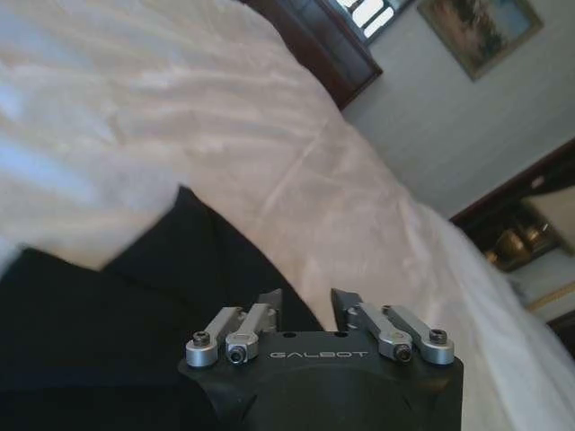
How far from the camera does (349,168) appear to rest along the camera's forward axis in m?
0.886

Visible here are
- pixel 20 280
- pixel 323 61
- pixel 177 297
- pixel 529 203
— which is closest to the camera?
pixel 20 280

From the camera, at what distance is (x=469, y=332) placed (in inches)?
30.89

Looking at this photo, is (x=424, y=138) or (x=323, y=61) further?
(x=424, y=138)

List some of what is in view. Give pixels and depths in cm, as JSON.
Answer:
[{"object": "black cloth", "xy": [109, 324], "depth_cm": 19.2}]

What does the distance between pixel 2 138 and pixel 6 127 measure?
0.011 meters

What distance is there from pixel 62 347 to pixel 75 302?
0.027 meters

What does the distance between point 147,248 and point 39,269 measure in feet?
0.218

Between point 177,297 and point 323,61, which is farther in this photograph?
point 323,61

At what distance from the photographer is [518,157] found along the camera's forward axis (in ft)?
10.531

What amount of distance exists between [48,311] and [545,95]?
3.788m

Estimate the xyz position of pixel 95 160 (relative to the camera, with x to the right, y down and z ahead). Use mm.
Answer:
(-145, -45, 263)

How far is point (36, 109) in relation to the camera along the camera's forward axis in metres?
0.249

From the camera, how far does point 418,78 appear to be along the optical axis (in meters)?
3.104

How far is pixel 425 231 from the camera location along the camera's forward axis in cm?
107.3

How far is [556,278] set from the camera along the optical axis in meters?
2.108

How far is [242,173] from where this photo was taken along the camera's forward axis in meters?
0.426

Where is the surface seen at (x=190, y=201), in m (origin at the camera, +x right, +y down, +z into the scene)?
(-0.080, -0.015, 0.287)
